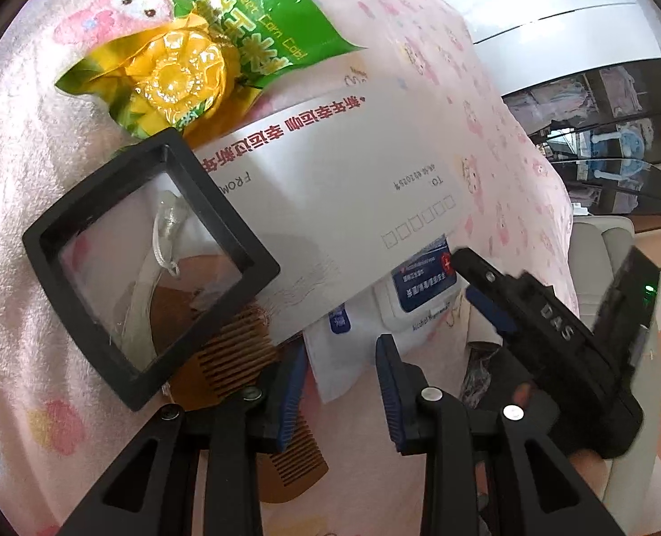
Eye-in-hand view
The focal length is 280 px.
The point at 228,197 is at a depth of 10.3 centimeters.
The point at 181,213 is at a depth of 9.0 centimeters.
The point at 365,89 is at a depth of 12.2 centimeters.
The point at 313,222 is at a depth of 11.2 centimeters.
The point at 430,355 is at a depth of 19.7 centimeters.
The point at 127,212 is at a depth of 7.9 centimeters.
